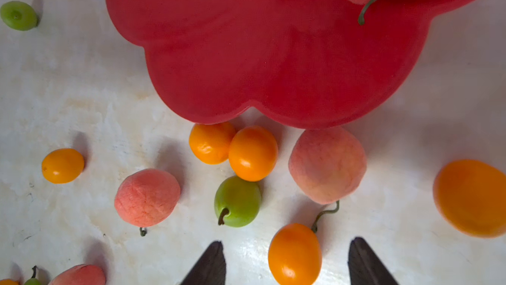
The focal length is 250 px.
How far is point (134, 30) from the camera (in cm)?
17.1
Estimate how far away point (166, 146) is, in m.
0.221
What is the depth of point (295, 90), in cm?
13.6
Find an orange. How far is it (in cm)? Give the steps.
Position in the image: (295, 256)
Edge pixels: (268, 257), (321, 257)
Size in pixels = 321 - 268 = 53 px
True size ≈ 3.2 cm
Distance from the camera = focal length × true size / size in pixels = 250 × 3.2 / 53 = 15.1 cm
